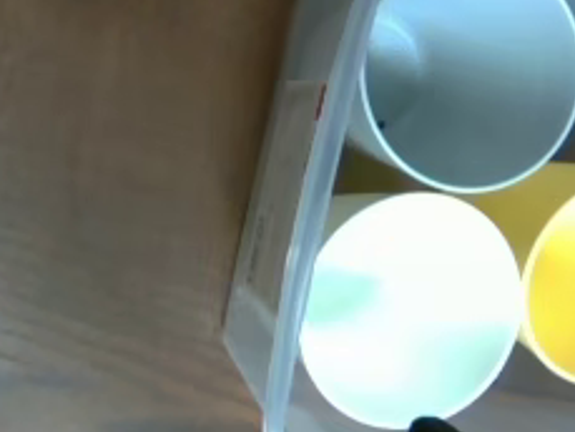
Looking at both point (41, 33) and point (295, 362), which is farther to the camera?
point (41, 33)

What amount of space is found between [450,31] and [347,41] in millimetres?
87

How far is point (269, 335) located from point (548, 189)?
11.1cm

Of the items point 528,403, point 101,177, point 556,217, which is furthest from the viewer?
point 528,403

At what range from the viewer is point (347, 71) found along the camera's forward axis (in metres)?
0.254

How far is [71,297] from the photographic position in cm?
32.8

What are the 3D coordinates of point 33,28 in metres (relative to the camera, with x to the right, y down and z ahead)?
(-0.100, -0.074, 0.307)

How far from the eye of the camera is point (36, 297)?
0.323 m

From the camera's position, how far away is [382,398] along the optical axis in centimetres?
27.8

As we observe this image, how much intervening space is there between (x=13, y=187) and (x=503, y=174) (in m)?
0.181

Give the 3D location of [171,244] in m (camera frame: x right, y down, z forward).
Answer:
(-0.049, 0.012, 0.339)

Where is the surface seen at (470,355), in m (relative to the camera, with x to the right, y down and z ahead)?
(0.057, 0.045, 0.284)

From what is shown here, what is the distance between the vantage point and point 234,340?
33.2cm

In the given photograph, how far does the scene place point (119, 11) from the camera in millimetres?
318

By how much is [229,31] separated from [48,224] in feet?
0.356

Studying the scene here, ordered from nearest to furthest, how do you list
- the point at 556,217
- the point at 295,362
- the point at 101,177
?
the point at 295,362 < the point at 556,217 < the point at 101,177

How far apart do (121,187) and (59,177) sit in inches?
1.03

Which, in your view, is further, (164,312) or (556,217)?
(164,312)

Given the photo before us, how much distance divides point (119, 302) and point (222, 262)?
47mm

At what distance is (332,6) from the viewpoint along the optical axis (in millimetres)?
300

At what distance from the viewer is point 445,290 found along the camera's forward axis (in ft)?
0.927

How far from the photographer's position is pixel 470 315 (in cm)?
28.4

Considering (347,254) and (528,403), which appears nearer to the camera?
(347,254)
